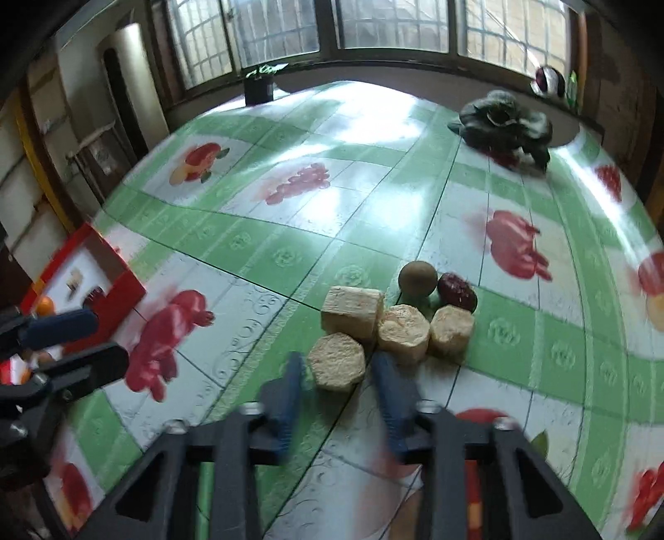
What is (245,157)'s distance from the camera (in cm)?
30.3

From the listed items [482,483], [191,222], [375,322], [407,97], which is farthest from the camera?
[407,97]

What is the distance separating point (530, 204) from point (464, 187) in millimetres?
84

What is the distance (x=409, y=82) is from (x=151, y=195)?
3.765 ft

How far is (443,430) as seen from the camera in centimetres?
6.6

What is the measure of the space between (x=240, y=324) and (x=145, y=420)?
9.4cm

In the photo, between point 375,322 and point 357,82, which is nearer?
point 375,322

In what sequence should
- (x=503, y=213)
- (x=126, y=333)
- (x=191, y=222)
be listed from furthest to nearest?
(x=191, y=222), (x=503, y=213), (x=126, y=333)

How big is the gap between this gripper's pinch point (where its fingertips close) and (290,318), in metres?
0.042

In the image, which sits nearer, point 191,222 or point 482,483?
point 482,483

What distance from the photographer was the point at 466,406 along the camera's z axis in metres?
0.110

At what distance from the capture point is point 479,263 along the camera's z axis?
0.537ft

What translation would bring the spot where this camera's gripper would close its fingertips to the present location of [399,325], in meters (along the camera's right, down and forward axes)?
(0.031, -0.022, -0.005)

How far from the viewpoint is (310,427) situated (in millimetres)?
113

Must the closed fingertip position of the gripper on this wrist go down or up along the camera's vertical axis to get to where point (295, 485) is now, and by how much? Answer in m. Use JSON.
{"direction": "down", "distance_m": 0.053}

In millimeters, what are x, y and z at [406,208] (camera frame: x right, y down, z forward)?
(63, -75, 206)

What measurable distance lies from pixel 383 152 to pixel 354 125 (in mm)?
100

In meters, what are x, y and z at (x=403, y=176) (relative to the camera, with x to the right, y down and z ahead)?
(0.073, -0.125, 0.242)

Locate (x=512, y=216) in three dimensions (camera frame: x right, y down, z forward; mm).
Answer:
(172, -77, 195)

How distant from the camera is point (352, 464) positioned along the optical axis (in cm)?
10.0

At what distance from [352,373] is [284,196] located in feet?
0.629

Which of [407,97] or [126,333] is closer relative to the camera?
[126,333]

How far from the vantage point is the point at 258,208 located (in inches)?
9.02

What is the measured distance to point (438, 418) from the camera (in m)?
0.071

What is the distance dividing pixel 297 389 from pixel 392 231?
0.141 metres

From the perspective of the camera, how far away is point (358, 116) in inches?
13.48

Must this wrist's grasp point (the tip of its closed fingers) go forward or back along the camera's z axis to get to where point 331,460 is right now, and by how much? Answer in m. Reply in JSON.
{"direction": "back", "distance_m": 0.027}
